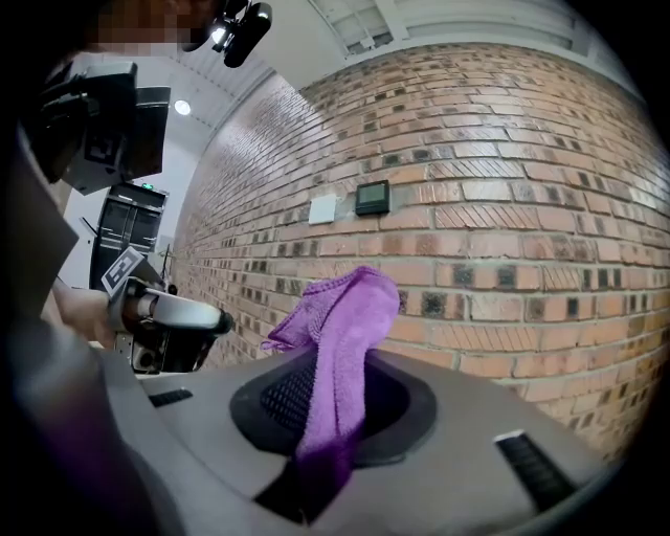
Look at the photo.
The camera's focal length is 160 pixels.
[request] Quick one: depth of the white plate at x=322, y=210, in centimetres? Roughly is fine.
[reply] Approximately 46cm
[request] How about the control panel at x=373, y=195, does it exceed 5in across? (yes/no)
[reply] No
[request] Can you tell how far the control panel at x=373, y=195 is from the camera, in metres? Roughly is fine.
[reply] Approximately 0.38m
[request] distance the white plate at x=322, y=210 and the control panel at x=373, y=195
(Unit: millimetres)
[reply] Approximately 160mm
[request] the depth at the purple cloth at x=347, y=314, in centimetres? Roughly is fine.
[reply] Approximately 9cm
